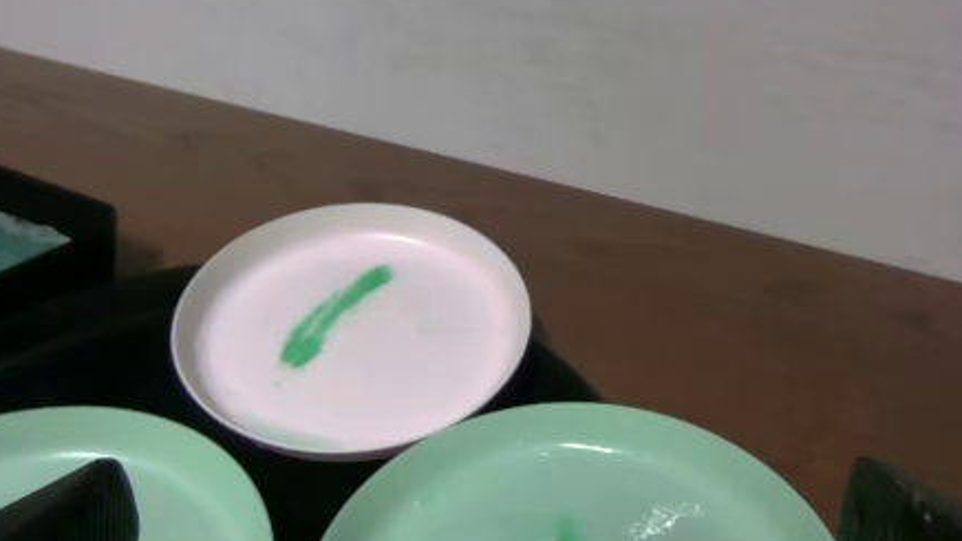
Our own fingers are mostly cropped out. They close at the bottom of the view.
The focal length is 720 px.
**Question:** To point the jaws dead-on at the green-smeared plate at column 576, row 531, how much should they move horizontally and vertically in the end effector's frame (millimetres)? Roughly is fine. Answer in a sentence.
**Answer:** Aligning the claw with the green-smeared plate at column 576, row 531 in the tool frame takes 41 millimeters to the right and 151 millimeters down.

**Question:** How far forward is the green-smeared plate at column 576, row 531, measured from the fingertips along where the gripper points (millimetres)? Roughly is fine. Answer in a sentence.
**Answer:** The green-smeared plate at column 576, row 531 lies ahead of the gripper tips, along the gripper axis, by 148 millimeters.

